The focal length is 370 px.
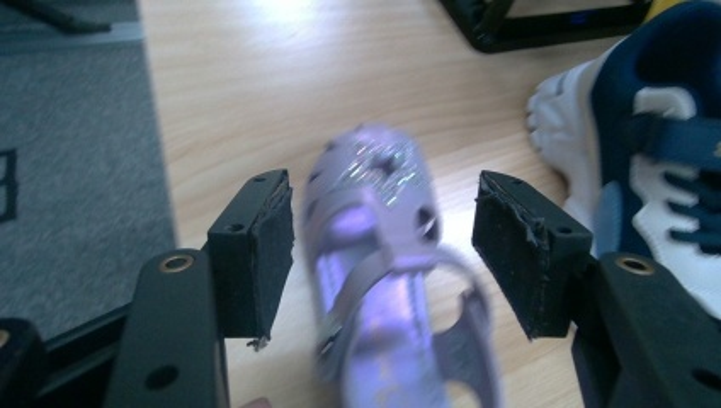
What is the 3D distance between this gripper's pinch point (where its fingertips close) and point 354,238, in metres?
0.086

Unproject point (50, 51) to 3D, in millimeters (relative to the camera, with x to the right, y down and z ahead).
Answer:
(-899, -442, 1062)

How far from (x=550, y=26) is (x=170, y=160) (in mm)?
336

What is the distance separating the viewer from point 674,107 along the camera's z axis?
6.84 inches

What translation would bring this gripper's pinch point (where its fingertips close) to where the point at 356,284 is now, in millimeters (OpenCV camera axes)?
(-6, 34, 25)

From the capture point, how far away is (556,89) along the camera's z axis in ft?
0.864

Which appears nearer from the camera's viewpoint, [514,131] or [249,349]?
[249,349]

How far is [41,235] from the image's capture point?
0.814m

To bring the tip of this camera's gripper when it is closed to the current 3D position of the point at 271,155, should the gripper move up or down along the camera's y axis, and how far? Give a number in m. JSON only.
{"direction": "up", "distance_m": 0.026}

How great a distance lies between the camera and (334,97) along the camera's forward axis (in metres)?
0.265

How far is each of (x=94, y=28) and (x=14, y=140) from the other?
0.437 metres

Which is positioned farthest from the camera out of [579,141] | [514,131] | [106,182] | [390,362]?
[106,182]

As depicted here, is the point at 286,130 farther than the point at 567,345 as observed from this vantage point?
Yes

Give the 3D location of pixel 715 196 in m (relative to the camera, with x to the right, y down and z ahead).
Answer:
(0.169, -0.004, 0.175)

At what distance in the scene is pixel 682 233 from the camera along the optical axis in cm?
17.6

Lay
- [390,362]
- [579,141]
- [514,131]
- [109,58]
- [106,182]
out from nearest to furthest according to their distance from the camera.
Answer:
[390,362] → [579,141] → [514,131] → [106,182] → [109,58]

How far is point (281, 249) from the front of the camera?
0.317ft

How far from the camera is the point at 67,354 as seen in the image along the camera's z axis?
0.063 metres

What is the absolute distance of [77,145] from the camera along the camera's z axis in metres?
0.933

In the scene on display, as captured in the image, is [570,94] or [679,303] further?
[570,94]

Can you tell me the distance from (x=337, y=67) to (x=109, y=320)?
0.249 meters

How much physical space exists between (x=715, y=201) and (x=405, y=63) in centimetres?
21.0

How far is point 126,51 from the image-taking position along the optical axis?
3.629 ft

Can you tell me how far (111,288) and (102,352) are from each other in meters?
0.874

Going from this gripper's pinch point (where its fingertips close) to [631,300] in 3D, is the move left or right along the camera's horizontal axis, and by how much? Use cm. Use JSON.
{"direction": "right", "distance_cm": 4.1}

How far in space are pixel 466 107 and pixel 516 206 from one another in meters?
0.210

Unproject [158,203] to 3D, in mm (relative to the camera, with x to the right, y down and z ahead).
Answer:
(-485, -2, 884)
